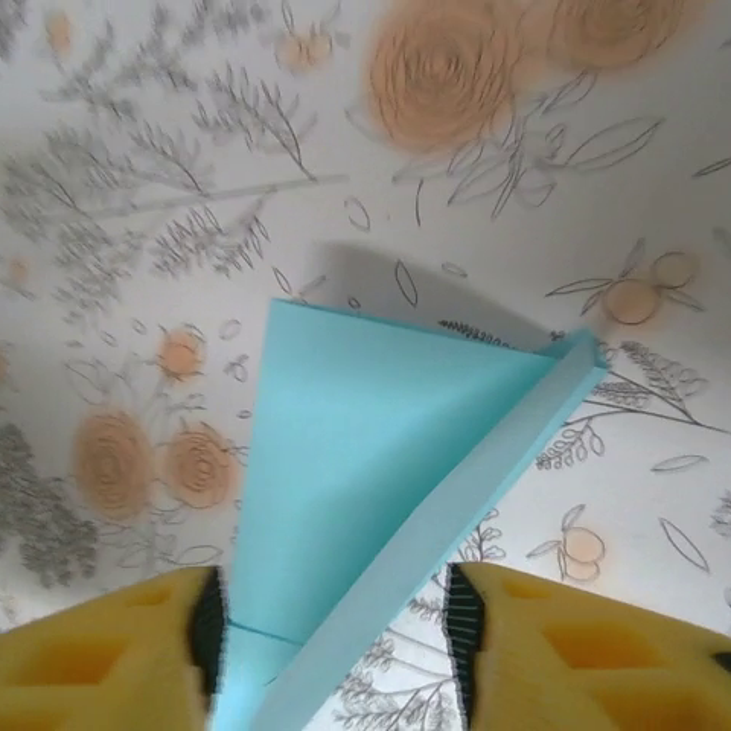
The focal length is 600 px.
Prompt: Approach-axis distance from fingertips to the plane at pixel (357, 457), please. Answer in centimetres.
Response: 5.8 cm

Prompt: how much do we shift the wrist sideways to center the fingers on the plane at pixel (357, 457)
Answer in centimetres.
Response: Right: 0.6 cm

